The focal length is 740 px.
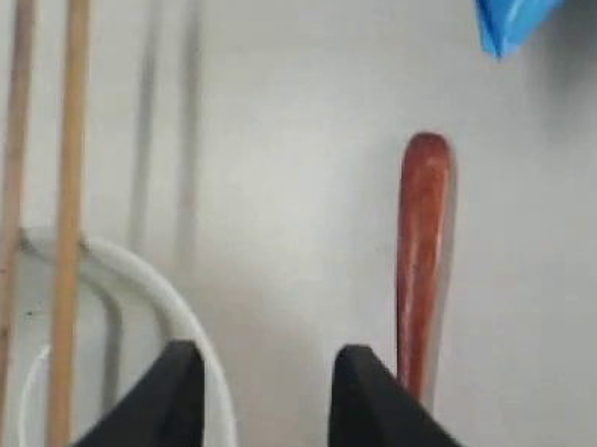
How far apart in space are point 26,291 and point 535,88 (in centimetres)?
18.3

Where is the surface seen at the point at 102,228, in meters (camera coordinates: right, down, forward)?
(-0.074, 0.002, 0.279)

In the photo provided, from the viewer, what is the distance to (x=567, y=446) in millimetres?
233

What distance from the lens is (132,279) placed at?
22.5 centimetres

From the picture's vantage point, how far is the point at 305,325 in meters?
0.256

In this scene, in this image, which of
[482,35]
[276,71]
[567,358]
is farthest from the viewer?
[276,71]

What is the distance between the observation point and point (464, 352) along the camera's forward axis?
0.243 m

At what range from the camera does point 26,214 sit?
11.34 inches

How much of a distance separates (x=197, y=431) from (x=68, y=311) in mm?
119

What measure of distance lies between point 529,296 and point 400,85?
0.080 metres

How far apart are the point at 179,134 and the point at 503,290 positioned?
4.96 inches

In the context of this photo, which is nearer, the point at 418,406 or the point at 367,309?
the point at 418,406

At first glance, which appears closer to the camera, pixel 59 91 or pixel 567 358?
pixel 567 358

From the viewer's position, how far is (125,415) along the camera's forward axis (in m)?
0.089

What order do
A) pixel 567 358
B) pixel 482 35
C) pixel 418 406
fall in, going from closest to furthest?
pixel 418 406, pixel 482 35, pixel 567 358

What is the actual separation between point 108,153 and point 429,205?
0.123 m

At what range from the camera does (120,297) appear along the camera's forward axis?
0.844ft

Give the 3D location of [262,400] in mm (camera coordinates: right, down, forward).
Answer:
(-12, 61, 258)

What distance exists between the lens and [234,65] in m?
0.271

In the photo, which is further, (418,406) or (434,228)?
(434,228)

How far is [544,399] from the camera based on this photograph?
0.236 metres

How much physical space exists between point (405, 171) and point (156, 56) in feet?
0.345

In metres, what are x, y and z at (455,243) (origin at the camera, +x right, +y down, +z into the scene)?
(0.051, 0.006, 0.246)
